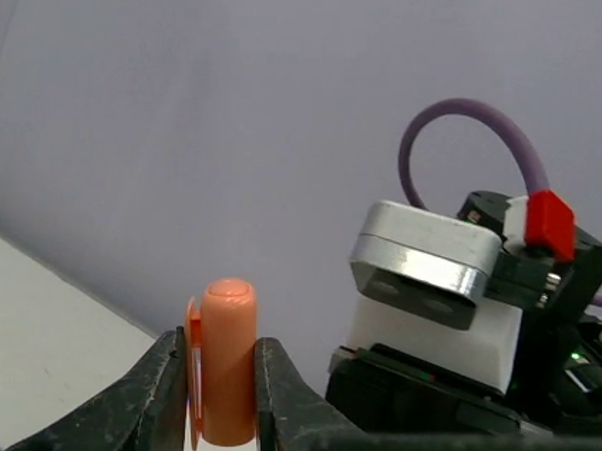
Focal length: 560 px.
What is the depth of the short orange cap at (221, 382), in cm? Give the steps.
Actual span ≈ 4.4 cm
Endpoints: (221, 279), (221, 446)
Apparent span = 446 − 279 = 167 px
Distance from the camera = focal length × actual span ÷ apparent span = 560 × 4.4 ÷ 167 = 14.8 cm
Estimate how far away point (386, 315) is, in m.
0.21
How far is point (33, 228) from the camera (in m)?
0.81
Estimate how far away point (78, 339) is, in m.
0.66
